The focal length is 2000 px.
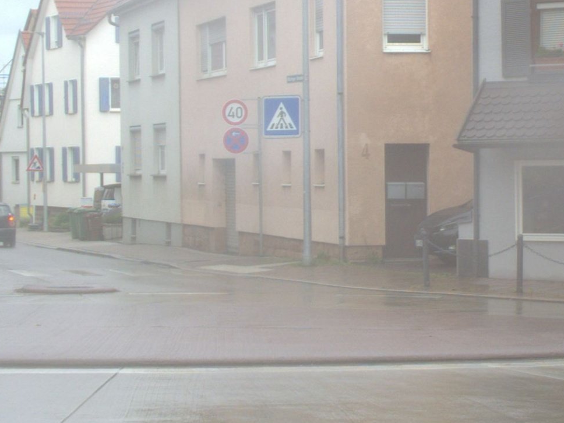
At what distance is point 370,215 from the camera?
4401cm

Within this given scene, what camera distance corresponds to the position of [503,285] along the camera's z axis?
31.1 m

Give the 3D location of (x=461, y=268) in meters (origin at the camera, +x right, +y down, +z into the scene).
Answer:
(3.11, 0.98, 34.63)

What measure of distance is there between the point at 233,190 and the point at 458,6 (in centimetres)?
1227

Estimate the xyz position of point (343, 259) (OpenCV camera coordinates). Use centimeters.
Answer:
(121, 94, 3923)

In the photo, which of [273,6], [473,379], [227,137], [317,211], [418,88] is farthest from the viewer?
[227,137]

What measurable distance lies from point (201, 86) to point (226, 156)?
3.45 meters

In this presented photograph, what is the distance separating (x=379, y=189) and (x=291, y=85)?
603 centimetres

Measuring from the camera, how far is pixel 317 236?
41792 mm

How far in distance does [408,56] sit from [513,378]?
79.8 ft

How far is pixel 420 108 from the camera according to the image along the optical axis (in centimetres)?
3853

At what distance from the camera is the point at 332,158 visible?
40.6 m

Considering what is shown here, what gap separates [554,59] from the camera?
30777 mm

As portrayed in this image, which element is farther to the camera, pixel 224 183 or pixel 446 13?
pixel 224 183

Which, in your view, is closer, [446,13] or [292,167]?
[446,13]

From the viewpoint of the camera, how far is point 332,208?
133 feet

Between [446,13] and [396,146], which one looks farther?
[396,146]

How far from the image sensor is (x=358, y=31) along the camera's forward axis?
38382 mm

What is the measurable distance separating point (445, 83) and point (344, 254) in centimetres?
400

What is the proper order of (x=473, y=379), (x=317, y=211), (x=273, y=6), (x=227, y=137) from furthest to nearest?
(x=227, y=137), (x=273, y=6), (x=317, y=211), (x=473, y=379)

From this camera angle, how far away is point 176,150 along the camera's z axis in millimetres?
55975

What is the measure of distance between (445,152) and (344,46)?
2.97 m

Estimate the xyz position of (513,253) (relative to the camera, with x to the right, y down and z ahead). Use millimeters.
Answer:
(3668, 666, 31532)
